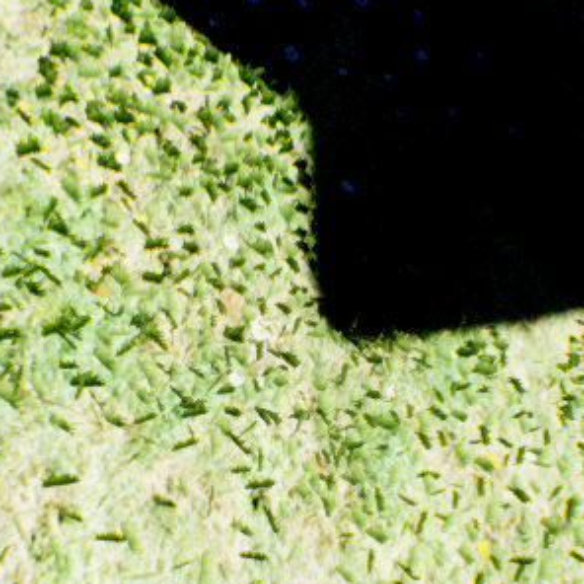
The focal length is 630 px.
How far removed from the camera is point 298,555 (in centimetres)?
242

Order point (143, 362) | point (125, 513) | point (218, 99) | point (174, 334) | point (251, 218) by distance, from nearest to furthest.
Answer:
point (125, 513) → point (143, 362) → point (174, 334) → point (251, 218) → point (218, 99)

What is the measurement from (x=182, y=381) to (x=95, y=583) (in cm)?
85

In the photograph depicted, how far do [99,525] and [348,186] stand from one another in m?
2.41

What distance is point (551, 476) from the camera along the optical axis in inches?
135

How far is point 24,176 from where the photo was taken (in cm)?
269

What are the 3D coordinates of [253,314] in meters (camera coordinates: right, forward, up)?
(-0.17, 2.79, -0.11)

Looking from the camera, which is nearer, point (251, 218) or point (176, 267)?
point (176, 267)

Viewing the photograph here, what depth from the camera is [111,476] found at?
2248mm

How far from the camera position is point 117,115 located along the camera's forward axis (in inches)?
118

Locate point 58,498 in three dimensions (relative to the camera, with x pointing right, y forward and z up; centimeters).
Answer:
(-83, 213, -73)

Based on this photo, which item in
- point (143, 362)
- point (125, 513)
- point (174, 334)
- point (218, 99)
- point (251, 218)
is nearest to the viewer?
point (125, 513)

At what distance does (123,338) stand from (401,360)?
1.50 m

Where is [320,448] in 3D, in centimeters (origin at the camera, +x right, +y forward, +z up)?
(12, 272, -70)

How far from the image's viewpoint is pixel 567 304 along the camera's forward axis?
4362 millimetres

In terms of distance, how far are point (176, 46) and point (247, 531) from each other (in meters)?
2.54

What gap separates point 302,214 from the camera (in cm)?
336

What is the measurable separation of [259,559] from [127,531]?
53 cm

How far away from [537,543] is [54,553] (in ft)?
7.70

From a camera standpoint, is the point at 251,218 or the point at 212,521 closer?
the point at 212,521

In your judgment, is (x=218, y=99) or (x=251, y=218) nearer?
(x=251, y=218)

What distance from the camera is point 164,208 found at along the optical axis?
2.94 metres

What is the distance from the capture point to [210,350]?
2688 mm
